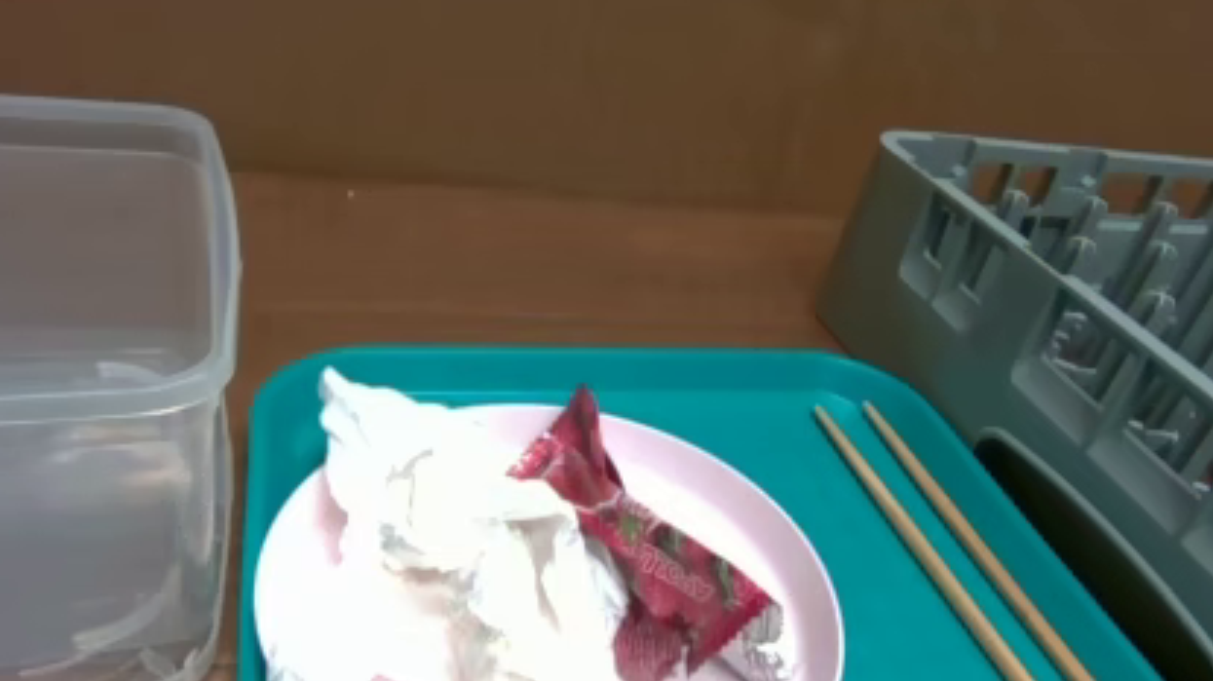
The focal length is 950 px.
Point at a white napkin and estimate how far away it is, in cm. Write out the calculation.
Position in the image: (483, 600)
Endpoints: (340, 543), (626, 601)
Size in the image = √((626 - 340)² + (601 - 543)²) = 292 px
Actual size ≈ 9.2 cm
Depth = focal length × actual size / size in the image = 950 × 9.2 / 292 = 29.9 cm
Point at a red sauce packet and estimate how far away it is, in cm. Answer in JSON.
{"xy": [697, 600], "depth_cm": 28.4}
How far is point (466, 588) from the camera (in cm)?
28.6
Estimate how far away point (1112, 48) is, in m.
0.647
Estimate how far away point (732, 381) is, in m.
0.451
